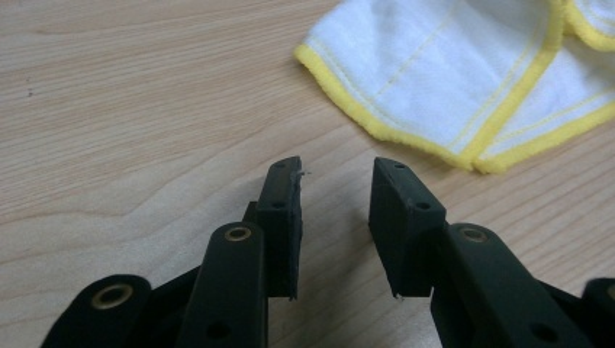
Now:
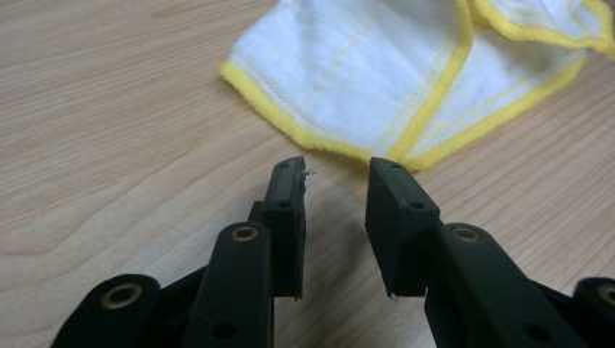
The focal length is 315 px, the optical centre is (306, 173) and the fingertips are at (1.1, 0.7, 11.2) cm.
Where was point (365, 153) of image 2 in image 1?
[442, 150]
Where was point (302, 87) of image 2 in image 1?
[377, 78]
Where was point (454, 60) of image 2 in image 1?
[536, 65]
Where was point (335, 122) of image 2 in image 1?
[410, 116]
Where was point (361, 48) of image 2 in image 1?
[441, 44]
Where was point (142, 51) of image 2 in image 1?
[214, 28]
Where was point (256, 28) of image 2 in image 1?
[333, 14]
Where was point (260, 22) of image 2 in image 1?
[337, 9]
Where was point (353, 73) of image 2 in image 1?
[430, 68]
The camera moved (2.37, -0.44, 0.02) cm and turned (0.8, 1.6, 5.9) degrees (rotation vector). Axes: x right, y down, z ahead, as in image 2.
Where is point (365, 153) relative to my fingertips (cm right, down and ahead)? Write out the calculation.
Same point in image 1: (442, 150)
Lens distortion: small
Without the rotation = (442, 150) rotated by (-0.8, -1.6, -5.9) degrees = (429, 141)
Disparity in x = 429 − 365 = 64 px
Pixels from centre = 429 − 306 = 123 px
Depth = (focal length × move right − pixels from centre × move ahead) / disparity = (315 × 2.37 − 123 × 0.02) / 64 = (746.55 − 2.46) / 64 = 744.09 / 64 = 11.6 cm
Right of the camera = (x − centre x) × depth / focal length = (365 − 306) × 11.6 / 315 = 2.2 cm
Down from the camera = (y − centre y) × depth / focal length = (153 − 173) × 11.6 / 315 = -0.7 cm
Offset = (right, down, depth) − fingertips = (2.2, -0.7, 11.6) − (1.1, 0.7, 11.2) = (1.1, -1.4, 0.4) cm
Would closing now pinch that exact spot? maybe
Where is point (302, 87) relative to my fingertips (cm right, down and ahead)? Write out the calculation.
Same point in image 1: (377, 78)
Lens distortion: small
Without the rotation = (377, 78) rotated by (-0.8, -1.6, -5.9) degrees = (358, 77)
Disparity in x = 358 − 302 = 56 px
Pixels from centre = 358 − 306 = 52 px
Depth = (focal length × move right − pixels from centre × move ahead) / disparity = (315 × 2.37 − 52 × 0.02) / 56 = (746.55 − 1.04) / 56 = 745.51 / 56 = 13.3 cm
Right of the camera = (x − centre x) × depth / focal length = (302 − 306) × 13.3 / 315 = -0.2 cm
Down from the camera = (y − centre y) × depth / focal length = (87 − 173) × 13.3 / 315 = -3.6 cm
Offset = (right, down, depth) − fingertips = (-0.2, -3.6, 13.3) − (1.1, 0.7, 11.2) = (-1.3, -4.3, 2.1) cm
Would closing now pinch that exact spot? no
